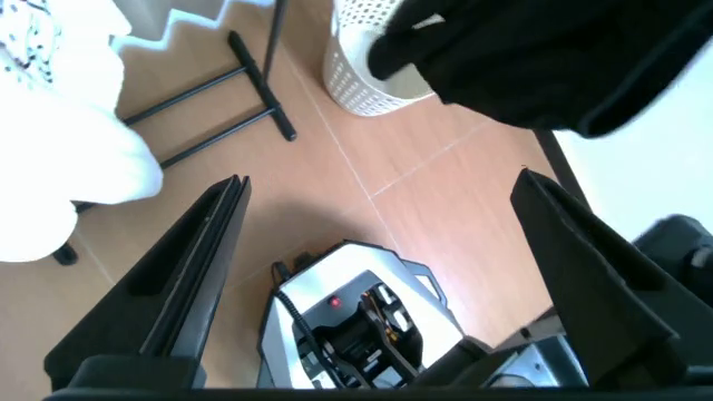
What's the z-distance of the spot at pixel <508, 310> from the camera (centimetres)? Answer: 149.4 centimetres
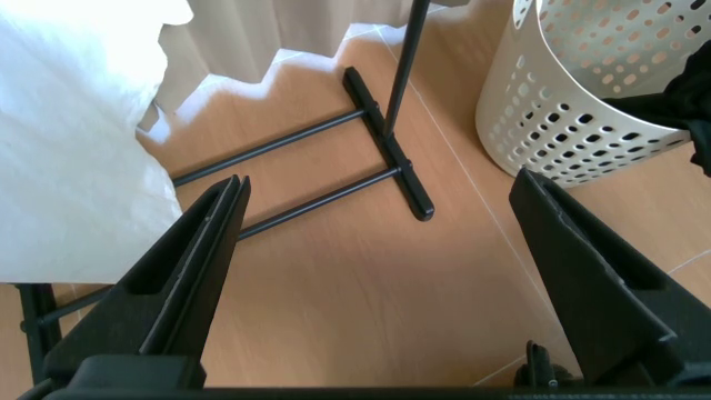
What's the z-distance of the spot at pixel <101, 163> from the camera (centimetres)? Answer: 35.0 centimetres
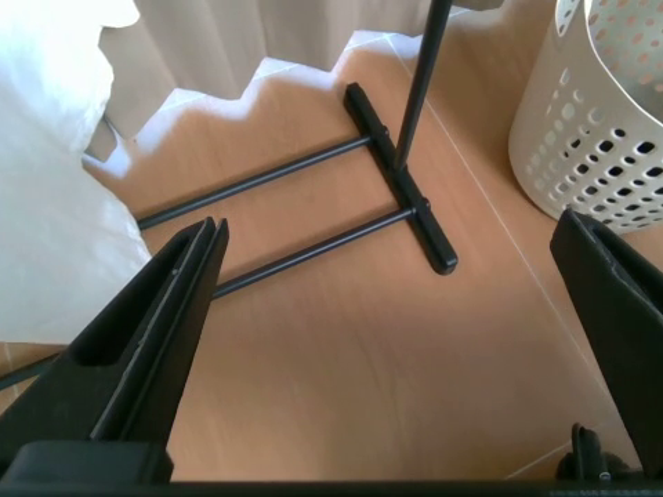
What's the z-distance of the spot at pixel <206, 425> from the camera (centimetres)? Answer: 69.6 centimetres
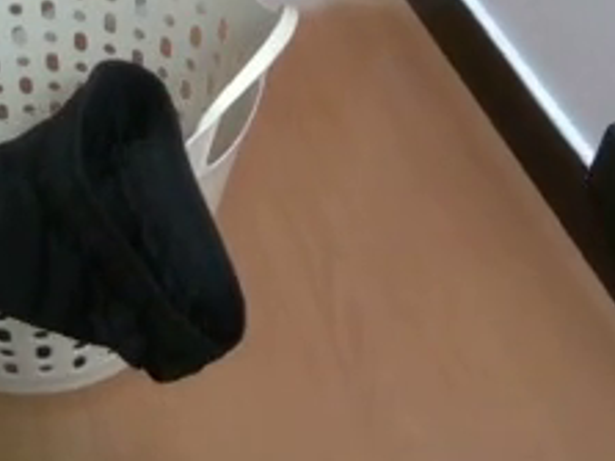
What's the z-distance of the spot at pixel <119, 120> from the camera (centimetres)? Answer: 62.7 centimetres
